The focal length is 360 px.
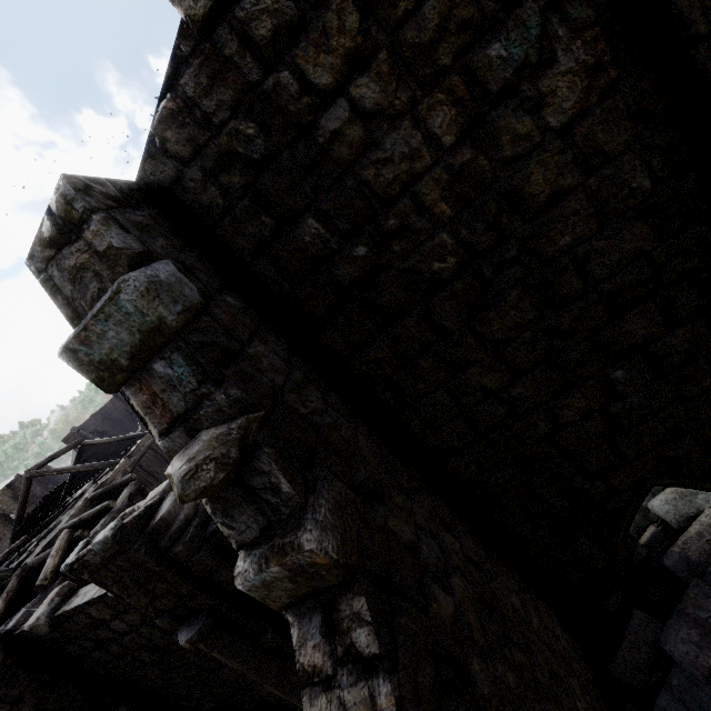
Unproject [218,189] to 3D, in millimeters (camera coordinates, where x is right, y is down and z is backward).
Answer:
(-1268, -1535, -3285)

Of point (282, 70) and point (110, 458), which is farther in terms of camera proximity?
point (110, 458)

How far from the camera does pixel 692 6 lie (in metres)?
2.42

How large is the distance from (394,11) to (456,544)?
500 cm

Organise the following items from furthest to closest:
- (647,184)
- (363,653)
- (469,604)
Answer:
(469,604), (647,184), (363,653)

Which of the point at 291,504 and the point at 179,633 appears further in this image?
the point at 179,633

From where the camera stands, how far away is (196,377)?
8.24 feet

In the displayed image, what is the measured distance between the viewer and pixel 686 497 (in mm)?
5750

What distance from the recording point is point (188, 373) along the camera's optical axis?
2523mm

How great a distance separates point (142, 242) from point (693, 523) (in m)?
7.94

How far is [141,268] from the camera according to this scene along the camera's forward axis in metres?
2.57

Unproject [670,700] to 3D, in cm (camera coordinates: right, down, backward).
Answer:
(408, 447, -461)

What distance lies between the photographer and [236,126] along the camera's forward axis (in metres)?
3.06

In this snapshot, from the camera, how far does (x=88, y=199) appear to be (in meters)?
2.61

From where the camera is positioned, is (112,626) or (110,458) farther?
(110,458)

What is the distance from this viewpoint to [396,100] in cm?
293

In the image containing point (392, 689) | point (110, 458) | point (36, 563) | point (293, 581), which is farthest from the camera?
point (110, 458)

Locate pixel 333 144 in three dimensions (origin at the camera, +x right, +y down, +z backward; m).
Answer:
(-0.19, -1.83, -3.09)

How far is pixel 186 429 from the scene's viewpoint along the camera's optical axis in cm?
260

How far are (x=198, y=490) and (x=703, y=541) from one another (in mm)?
6932

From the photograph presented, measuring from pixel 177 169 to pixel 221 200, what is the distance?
45 cm

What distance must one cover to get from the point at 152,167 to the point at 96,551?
538 cm

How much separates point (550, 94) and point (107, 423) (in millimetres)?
45160
